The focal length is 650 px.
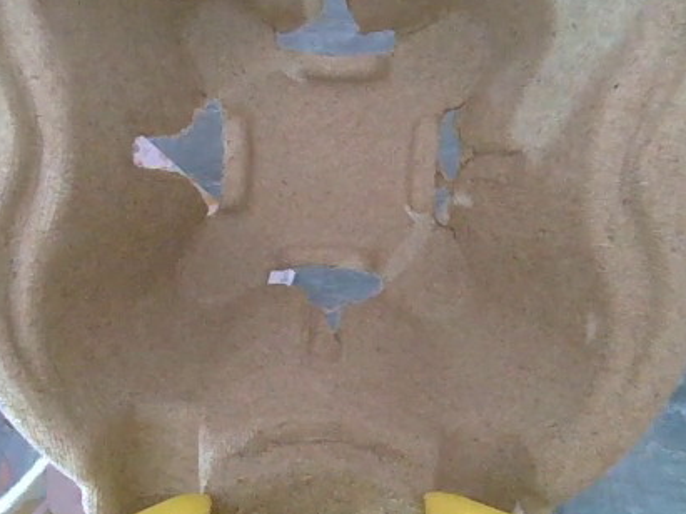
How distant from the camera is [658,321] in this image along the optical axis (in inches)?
3.50

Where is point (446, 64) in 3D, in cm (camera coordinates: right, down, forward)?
(1.9, -3.5, 12.0)

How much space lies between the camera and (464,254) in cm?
12.1

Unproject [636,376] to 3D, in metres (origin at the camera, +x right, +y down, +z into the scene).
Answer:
(0.040, 0.016, 0.090)

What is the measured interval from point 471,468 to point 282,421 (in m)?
0.03

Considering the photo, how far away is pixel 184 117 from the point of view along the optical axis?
112 millimetres

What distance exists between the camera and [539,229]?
0.10 meters

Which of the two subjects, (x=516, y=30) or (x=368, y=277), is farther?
(x=368, y=277)

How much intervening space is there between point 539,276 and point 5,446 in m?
0.23

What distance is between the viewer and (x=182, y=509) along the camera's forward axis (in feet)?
0.27

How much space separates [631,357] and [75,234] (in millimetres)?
78

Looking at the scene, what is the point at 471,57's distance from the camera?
0.385ft

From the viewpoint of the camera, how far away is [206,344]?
0.11 metres

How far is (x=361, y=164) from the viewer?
12.5cm

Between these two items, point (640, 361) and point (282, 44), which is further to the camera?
point (282, 44)

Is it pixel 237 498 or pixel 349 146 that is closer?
pixel 237 498

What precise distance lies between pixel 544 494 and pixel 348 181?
0.212 feet

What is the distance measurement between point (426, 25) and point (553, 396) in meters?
0.07

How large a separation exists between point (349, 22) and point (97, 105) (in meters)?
0.05

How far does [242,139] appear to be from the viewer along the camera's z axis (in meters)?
0.12

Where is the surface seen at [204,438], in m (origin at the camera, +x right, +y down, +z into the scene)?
(-0.020, 0.026, 0.092)
